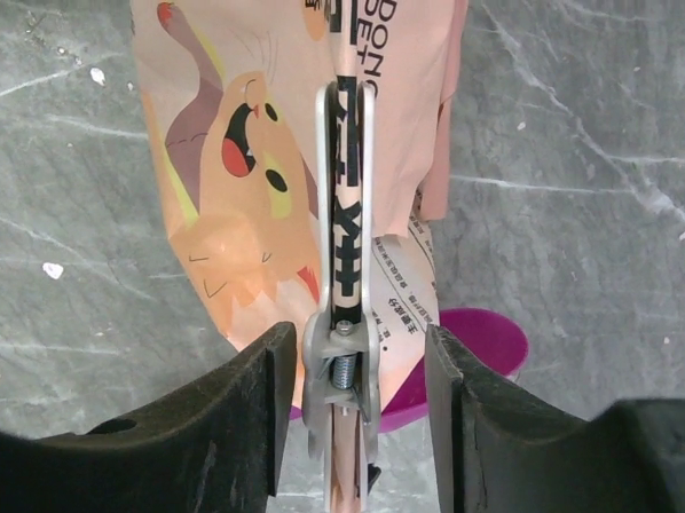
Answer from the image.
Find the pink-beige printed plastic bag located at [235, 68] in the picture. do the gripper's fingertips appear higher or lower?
lower
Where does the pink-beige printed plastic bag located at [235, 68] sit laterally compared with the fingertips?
45 mm to the left
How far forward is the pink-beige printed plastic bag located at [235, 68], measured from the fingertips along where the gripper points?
about 81 mm
